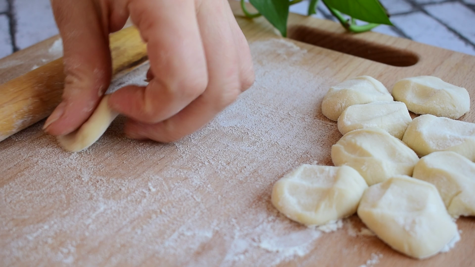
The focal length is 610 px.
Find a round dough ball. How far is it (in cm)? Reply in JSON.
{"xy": [408, 216], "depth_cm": 22.7}
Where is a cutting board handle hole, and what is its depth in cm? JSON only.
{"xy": [353, 46], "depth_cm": 37.8}
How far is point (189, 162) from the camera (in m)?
0.273
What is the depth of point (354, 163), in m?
0.254
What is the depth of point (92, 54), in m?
0.273
